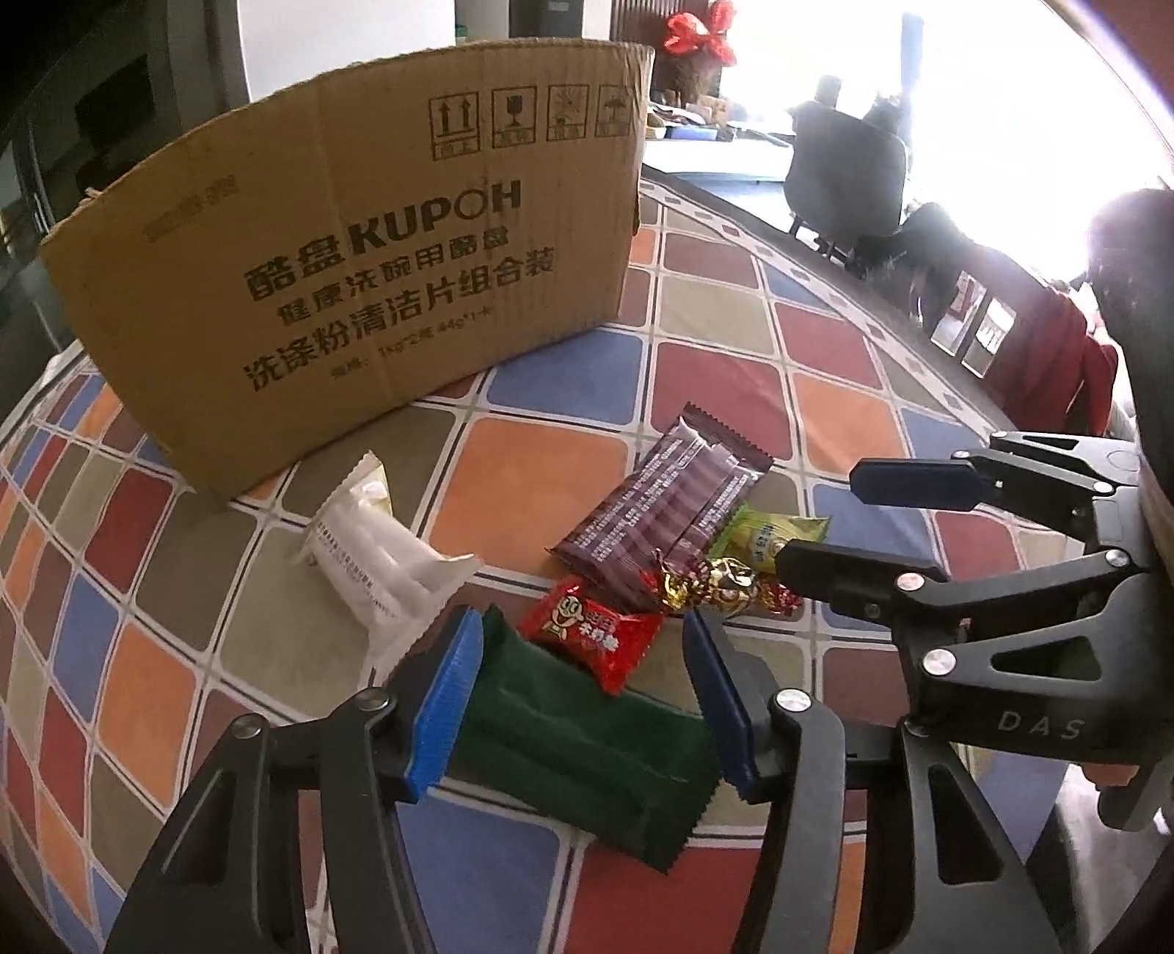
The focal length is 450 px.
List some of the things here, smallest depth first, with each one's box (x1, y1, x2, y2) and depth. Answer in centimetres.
1. dark green snack packet: [449, 606, 720, 873]; 11.4 cm
2. white snack packet: [297, 452, 481, 682]; 12.4 cm
3. red candy: [518, 576, 663, 695]; 12.5 cm
4. gold wrapped candy: [648, 554, 801, 615]; 13.6 cm
5. purple snack packet: [552, 404, 773, 612]; 16.5 cm
6. black office chair: [784, 101, 907, 258]; 86.4 cm

